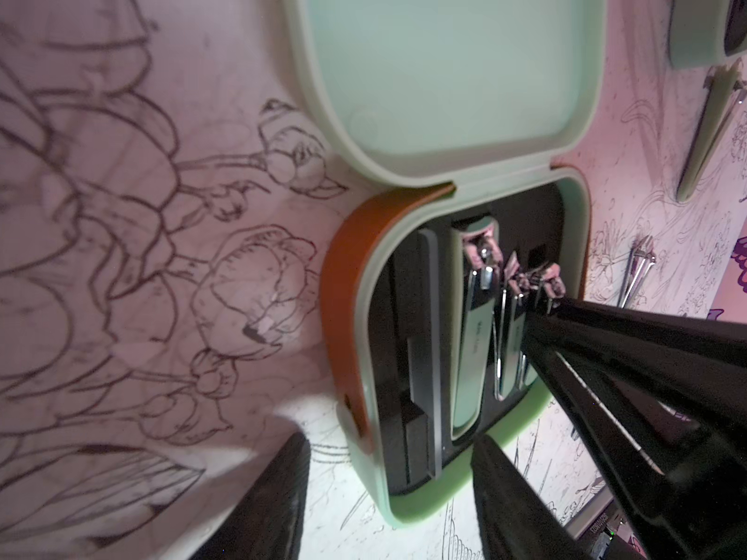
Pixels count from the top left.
the half-filled case near (450, 92) left or right of hand - Right.
remaining TCP advance to the half-filled case near (450, 92) - 2.5 cm.
